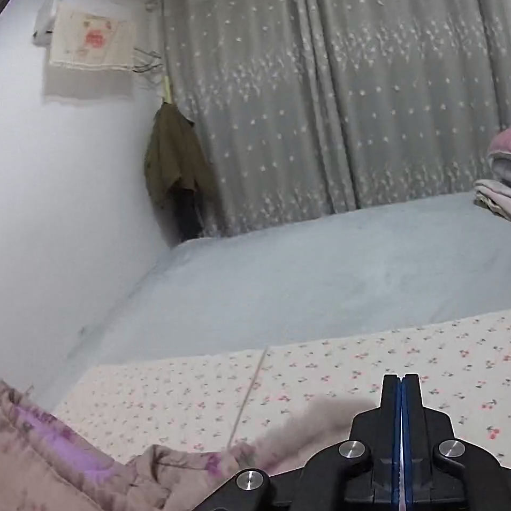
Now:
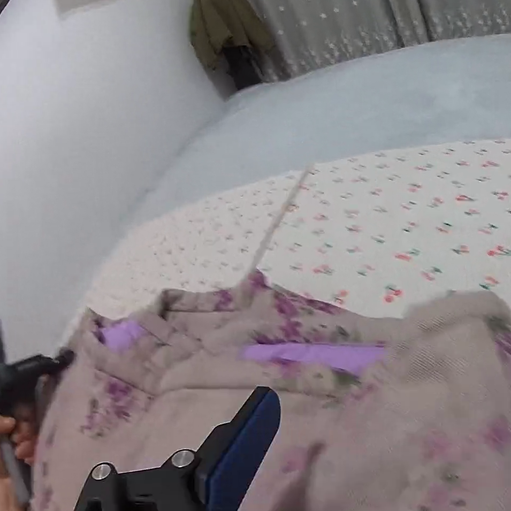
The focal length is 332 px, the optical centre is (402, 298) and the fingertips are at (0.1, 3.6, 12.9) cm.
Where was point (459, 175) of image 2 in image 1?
[389, 362]
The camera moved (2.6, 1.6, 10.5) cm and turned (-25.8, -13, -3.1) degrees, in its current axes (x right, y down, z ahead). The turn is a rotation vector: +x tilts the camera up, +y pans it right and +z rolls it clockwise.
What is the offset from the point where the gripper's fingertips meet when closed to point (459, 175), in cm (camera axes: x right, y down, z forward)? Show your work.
In image 1: (389, 362)
Lens distortion: too large to triangulate
Estimated depth ~ 32.3 cm
Right of the camera ~ 5.9 cm
Down from the camera ~ -12.7 cm
Offset = (right, down, depth) - fingertips = (5.9, -12.7, 32.3) - (0.1, 3.6, 12.9) = (5.8, -16.3, 19.4) cm
Is that point where the fingertips would close? no
